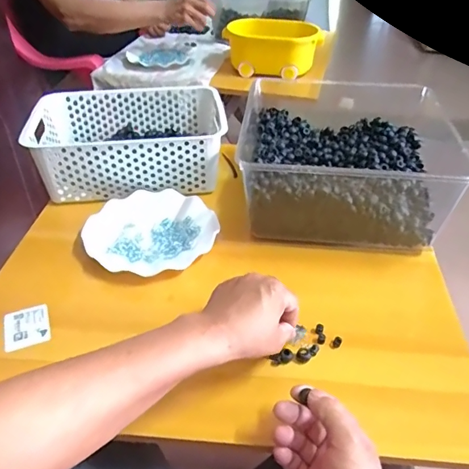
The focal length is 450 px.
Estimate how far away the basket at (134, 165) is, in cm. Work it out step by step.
Edge pixels: (18, 142), (227, 129)
Actual span: about 36.0 cm
Span in the image = sqrt((227 - 18)^2 + (142 - 129)^2) = 209 px
Distance from the camera = focal length * actual span / span in the image = 450 * 36.0 / 209 = 77.5 cm
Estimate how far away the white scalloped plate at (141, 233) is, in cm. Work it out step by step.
Edge pixels: (82, 244), (217, 217)
Actual span: about 20.4 cm
Span in the image = sqrt((217 - 82)^2 + (244 - 217)^2) = 138 px
Distance from the camera = focal length * actual span / span in the image = 450 * 20.4 / 138 = 66.5 cm
